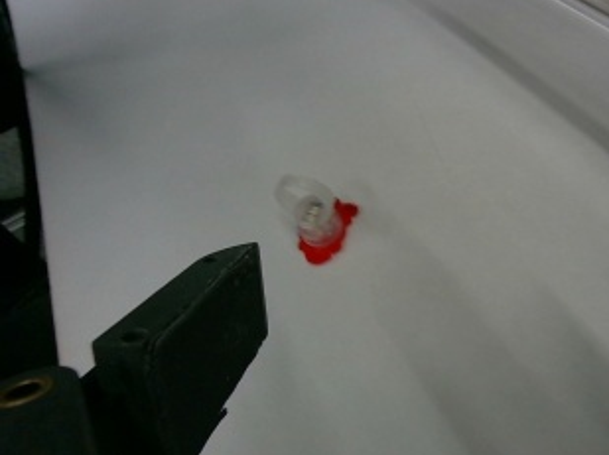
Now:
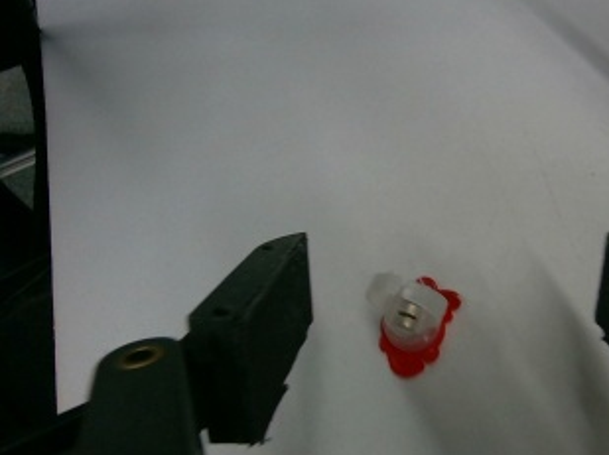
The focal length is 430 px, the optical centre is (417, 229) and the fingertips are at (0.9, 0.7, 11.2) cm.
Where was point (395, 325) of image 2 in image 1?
[303, 221]
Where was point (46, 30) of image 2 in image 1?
[28, 69]
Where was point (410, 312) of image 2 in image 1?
[314, 212]
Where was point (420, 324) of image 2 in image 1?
[321, 218]
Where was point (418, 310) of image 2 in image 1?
[319, 209]
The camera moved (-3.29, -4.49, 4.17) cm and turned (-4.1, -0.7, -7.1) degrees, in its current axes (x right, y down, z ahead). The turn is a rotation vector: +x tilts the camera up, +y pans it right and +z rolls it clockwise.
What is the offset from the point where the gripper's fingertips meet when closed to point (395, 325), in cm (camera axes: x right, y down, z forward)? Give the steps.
In image 1: (303, 221)
Lens distortion: small
Corrected for the turn = (303, 221) rotated by (4.1, 0.7, 7.1) degrees = (312, 177)
Parallax in y = 177 − 325 = -148 px
Pixels from centre = 177 − 229 = -52 px
Depth = (focal length × move down − pixels from centre × move ahead) ÷ parallax = (430 × (-4.49) − (-52) × 4.17) ÷ (-148) = (-1930.7 − (-216.84)) ÷ (-148) = -1713.86 ÷ (-148) = 11.6 cm
Right of the camera = (x − centre x) × depth ÷ focal length = (395 − 417) × 11.6 ÷ 430 = -0.6 cm
Down from the camera = (y − centre y) × depth ÷ focal length = (325 − 229) × 11.6 ÷ 430 = 2.6 cm
From the fingertips = (right, down, depth) − fingertips = (-0.6, 2.6, 11.6) − (0.9, 0.7, 11.2) = (-1.5, 1.9, 0.4) cm
If I closed now, would that point be between the fingertips? no
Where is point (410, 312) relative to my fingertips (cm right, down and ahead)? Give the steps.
In image 1: (314, 212)
Lens distortion: small
Corrected for the turn = (314, 212) rotated by (4.1, 0.7, 7.1) degrees = (324, 169)
Parallax in y = 169 − 312 = -143 px
Pixels from centre = 169 − 229 = -60 px
Depth = (focal length × move down − pixels from centre × move ahead) ÷ parallax = (430 × (-4.49) − (-60) × 4.17) ÷ (-143) = (-1930.7 − (-250.2)) ÷ (-143) = -1680.5 ÷ (-143) = 11.8 cm
Right of the camera = (x − centre x) × depth ÷ focal length = (410 − 417) × 11.8 ÷ 430 = -0.2 cm
Down from the camera = (y − centre y) × depth ÷ focal length = (312 − 229) × 11.8 ÷ 430 = 2.3 cm
From the fingertips = (right, down, depth) − fingertips = (-0.2, 2.3, 11.8) − (0.9, 0.7, 11.2) = (-1.1, 1.6, 0.6) cm
If I closed now, would that point be between the fingertips? maybe
